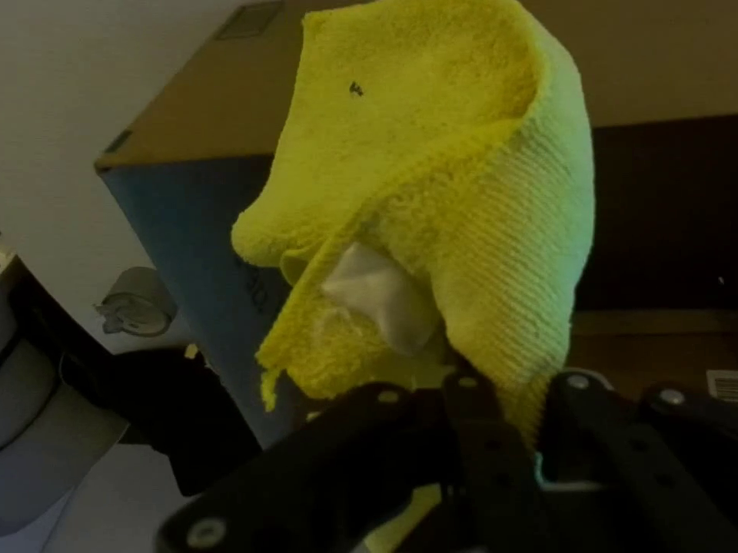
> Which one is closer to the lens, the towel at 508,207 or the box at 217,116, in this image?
towel
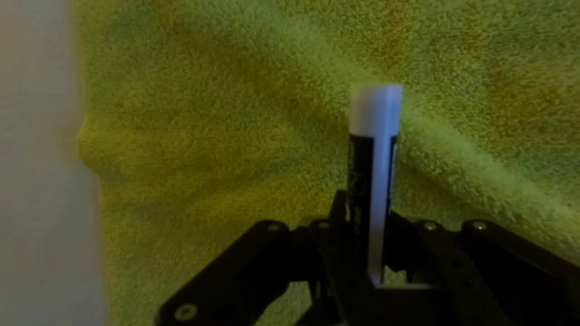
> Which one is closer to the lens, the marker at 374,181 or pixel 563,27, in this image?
marker at 374,181
